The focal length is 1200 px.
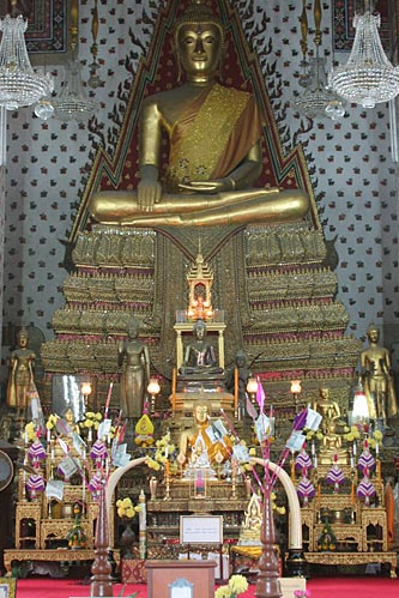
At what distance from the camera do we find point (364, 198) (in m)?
13.1

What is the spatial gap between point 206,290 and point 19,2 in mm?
4190

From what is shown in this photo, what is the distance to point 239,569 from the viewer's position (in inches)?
298

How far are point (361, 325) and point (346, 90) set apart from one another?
4114 mm

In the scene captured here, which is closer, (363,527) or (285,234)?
(363,527)

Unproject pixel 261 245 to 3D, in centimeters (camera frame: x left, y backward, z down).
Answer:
(-63, -1215, -55)

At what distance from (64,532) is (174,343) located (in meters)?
2.99

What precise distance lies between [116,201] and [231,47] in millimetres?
2835

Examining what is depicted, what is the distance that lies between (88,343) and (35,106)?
94.1 inches

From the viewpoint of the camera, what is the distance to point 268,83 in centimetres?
1361

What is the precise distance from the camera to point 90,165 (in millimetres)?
13263

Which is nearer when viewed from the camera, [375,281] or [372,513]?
[372,513]

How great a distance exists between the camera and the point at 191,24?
1306 cm

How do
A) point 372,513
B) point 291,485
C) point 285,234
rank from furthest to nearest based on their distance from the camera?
point 285,234 → point 372,513 → point 291,485

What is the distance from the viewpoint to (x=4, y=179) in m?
12.3

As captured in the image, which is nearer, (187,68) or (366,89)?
(366,89)

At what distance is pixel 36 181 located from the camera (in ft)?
43.3

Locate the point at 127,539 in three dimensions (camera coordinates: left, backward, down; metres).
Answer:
(0.52, -8.72, 1.74)

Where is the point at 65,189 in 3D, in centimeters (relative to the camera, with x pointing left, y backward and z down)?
(149, -1322, -121)

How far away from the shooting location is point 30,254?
13.0m

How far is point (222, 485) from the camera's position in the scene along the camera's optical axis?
886cm

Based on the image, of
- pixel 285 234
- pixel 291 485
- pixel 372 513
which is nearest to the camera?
pixel 291 485

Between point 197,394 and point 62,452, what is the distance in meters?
1.49
